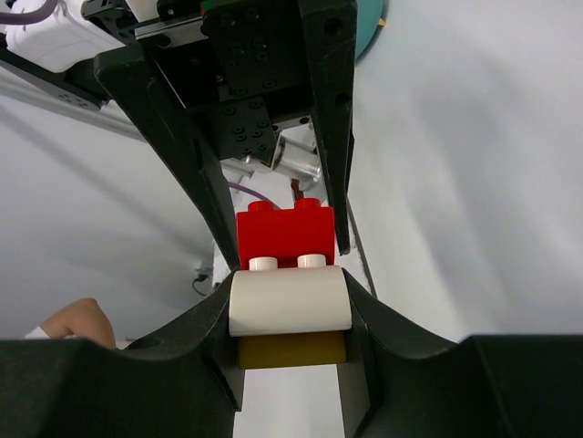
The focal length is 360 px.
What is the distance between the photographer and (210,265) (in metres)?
1.450

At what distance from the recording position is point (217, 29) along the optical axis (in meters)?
0.145

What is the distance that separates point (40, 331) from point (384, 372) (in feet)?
3.789

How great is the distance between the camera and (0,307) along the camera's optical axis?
1.365 metres

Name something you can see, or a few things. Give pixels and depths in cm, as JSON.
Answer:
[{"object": "white rounded plastic brick", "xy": [274, 321], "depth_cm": 9.7}]

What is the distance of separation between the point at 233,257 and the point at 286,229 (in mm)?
84

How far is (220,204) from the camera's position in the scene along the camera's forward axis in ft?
0.612

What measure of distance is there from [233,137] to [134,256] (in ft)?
4.174

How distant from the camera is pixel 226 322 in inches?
3.73

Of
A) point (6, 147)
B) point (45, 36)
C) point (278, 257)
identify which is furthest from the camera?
point (6, 147)

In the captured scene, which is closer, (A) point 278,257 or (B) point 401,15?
(A) point 278,257

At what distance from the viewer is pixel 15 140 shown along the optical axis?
36.58 inches

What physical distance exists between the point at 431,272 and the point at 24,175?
3.706 feet

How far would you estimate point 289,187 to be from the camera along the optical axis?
743mm

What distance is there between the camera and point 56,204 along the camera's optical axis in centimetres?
109.6

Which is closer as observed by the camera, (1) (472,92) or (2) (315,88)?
(2) (315,88)

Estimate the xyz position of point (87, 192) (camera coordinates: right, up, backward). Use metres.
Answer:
(-0.643, 0.096, -1.088)

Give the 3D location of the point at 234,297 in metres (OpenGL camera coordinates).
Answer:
(-0.019, -0.022, -0.106)
